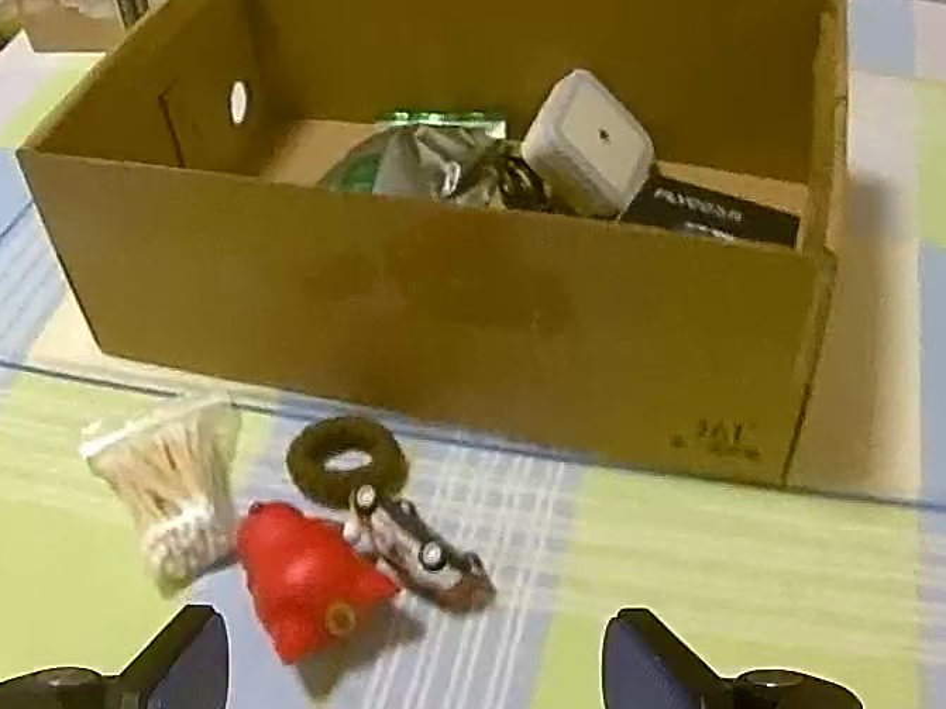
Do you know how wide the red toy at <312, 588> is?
4 centimeters
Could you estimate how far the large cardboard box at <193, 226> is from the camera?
41 centimeters
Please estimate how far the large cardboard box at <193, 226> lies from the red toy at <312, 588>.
15 centimeters
